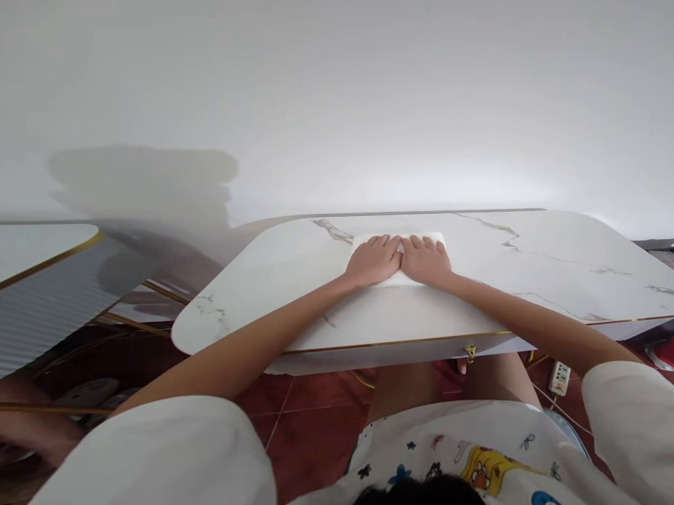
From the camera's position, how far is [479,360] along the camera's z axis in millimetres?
443

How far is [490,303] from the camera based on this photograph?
245mm

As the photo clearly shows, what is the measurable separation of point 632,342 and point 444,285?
1545 mm

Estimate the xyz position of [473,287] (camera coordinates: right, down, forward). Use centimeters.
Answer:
(17.6, 6.8, 27.2)

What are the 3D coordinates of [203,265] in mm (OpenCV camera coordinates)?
(-421, 61, 1094)

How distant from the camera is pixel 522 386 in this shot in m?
0.36

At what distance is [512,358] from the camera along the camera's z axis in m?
0.41

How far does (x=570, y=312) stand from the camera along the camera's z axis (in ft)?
0.75

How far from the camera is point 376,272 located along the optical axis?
0.36m

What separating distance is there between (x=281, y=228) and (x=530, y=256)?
56.3cm

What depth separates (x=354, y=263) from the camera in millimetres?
402

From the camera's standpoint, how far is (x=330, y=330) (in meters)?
0.34

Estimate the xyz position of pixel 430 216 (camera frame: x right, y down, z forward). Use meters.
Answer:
(0.217, -0.123, 0.541)

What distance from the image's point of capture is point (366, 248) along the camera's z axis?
42.7 cm
